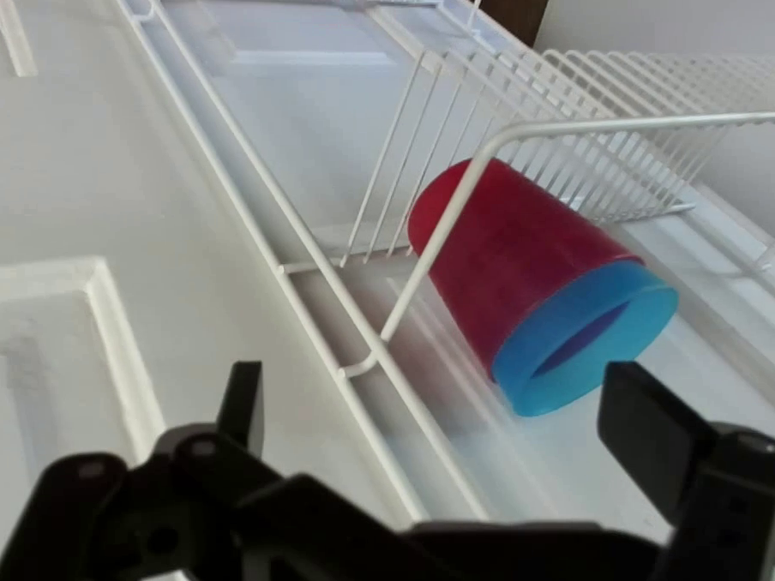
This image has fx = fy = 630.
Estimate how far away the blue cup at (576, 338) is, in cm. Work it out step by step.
True size ≈ 6.9 cm
Endpoints: (505, 393), (657, 277)
Size in the image = √((657 - 505)² + (393 - 277)²) = 191 px
Depth = focal length · true size / size in the image = 630 · 6.9 / 191 = 22.8 cm
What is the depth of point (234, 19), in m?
0.504
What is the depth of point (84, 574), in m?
0.084
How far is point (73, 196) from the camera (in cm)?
30.9
